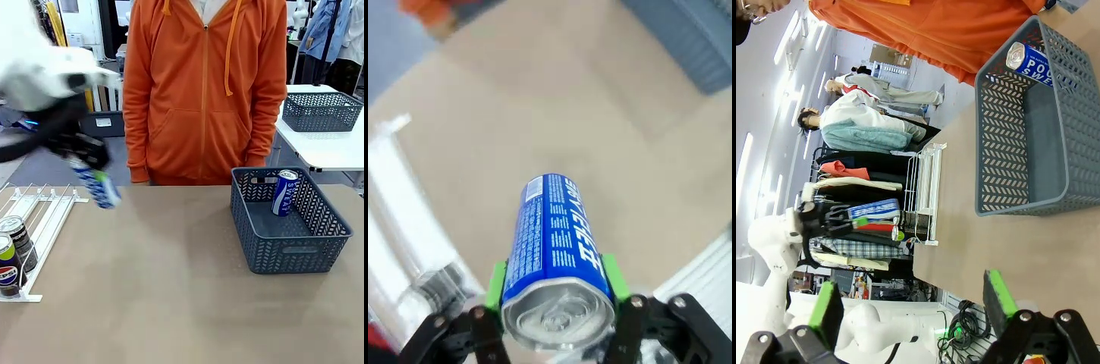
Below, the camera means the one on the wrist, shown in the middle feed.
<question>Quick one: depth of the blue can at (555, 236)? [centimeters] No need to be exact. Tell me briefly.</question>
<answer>The blue can at (555, 236) lies at roughly 13 cm from the camera.</answer>
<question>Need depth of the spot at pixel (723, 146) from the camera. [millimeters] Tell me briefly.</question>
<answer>The spot at pixel (723, 146) lies at roughly 430 mm from the camera.</answer>
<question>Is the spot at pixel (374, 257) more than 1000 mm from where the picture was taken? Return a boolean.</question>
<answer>false</answer>
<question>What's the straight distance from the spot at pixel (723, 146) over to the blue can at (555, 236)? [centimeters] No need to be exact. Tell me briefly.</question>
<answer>The distance from the spot at pixel (723, 146) to the blue can at (555, 236) is 44 cm.</answer>
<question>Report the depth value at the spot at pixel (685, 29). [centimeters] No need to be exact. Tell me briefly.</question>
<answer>Measured from the camera, the spot at pixel (685, 29) is 35 cm away.</answer>
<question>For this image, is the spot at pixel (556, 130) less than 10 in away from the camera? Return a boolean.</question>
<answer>false</answer>
